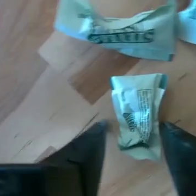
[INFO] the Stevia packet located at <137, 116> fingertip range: 19 millimetres
